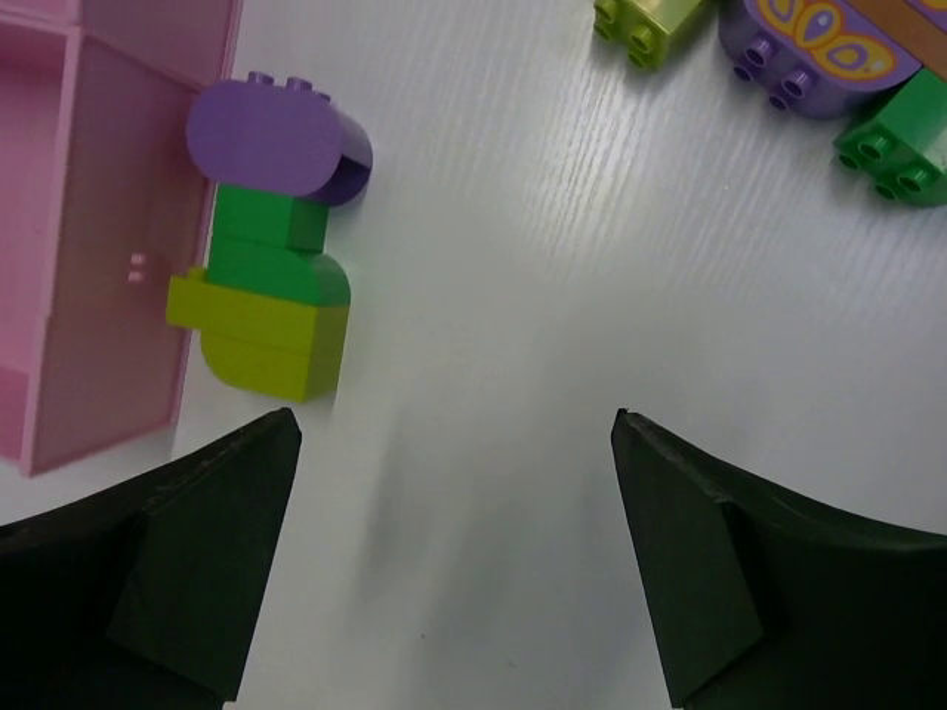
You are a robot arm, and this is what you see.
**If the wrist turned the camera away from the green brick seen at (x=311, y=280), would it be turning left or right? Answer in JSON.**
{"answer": "right"}

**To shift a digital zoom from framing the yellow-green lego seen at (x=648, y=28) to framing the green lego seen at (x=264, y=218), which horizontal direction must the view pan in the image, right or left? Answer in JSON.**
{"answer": "left"}

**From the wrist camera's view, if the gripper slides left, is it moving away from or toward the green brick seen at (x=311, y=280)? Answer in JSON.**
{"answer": "toward"}

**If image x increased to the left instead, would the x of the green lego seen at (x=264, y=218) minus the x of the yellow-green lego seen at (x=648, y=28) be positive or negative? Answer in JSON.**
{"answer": "positive"}

